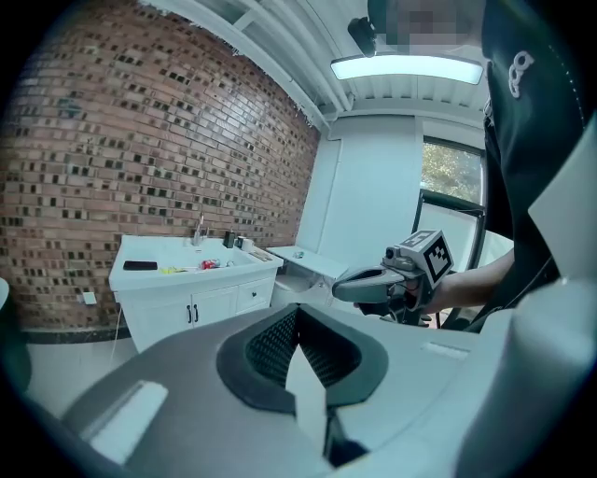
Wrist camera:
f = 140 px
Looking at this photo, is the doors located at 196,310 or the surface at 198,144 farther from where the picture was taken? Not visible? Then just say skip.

Probably the surface at 198,144.

